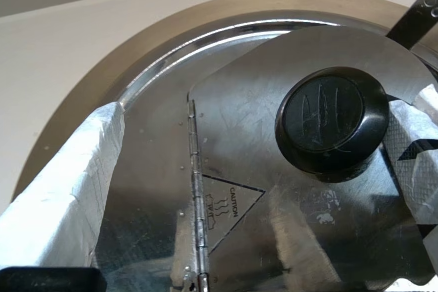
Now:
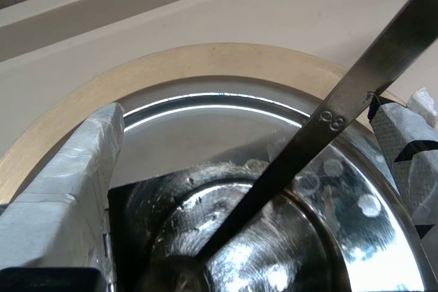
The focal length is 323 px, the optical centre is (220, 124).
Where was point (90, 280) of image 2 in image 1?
on the gripper
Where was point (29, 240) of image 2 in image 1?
on the gripper
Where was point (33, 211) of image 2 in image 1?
on the gripper
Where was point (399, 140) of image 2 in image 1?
on the gripper
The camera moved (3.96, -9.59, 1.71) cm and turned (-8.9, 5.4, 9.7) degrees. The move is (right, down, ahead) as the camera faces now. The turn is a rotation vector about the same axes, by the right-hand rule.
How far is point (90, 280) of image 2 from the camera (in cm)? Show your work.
In image 1: it moves with the camera, so can't triangulate
Estimated depth ≈ 5.7 cm
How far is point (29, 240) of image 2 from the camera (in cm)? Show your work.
In image 1: it moves with the camera, so can't triangulate
Estimated depth ≈ 6.5 cm
